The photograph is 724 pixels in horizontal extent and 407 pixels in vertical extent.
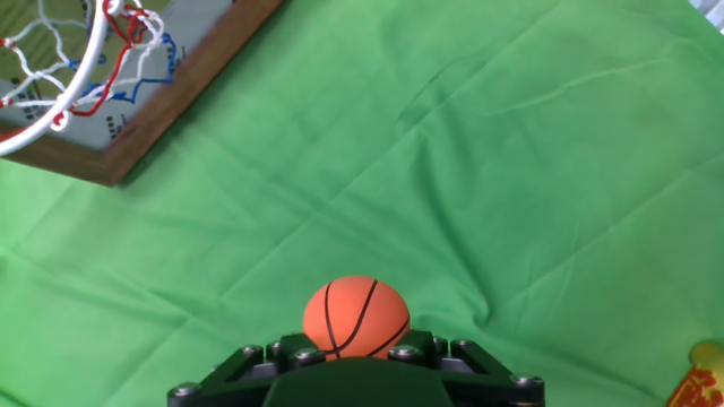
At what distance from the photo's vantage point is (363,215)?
464mm

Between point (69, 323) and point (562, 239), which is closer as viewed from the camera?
point (562, 239)

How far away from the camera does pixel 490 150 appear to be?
1.441ft

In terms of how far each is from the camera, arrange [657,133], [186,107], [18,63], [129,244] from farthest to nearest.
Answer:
[129,244]
[186,107]
[657,133]
[18,63]

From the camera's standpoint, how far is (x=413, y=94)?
441 millimetres

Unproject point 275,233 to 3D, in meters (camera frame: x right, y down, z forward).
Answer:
(-0.084, 0.032, 0.479)

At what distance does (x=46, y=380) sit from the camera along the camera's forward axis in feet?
1.773

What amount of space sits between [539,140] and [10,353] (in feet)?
1.890

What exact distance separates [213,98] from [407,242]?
0.725 feet

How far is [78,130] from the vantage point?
42.5 centimetres

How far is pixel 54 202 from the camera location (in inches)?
20.06

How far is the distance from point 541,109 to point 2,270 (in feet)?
1.814

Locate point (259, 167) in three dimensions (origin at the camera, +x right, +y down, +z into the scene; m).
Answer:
(-0.098, -0.029, 0.472)

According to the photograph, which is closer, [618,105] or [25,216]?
[618,105]

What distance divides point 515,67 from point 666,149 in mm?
139

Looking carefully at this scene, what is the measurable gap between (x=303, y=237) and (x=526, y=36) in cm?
26.0

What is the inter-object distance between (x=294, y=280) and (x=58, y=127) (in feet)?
0.902

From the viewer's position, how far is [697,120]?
1.347ft

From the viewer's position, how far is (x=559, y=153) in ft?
1.415

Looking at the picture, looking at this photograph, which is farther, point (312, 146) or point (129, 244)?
point (129, 244)

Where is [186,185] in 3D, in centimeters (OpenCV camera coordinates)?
(-17.0, -1.2, 48.5)

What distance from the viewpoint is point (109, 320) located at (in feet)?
1.702

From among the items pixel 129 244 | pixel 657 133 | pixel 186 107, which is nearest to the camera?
pixel 657 133
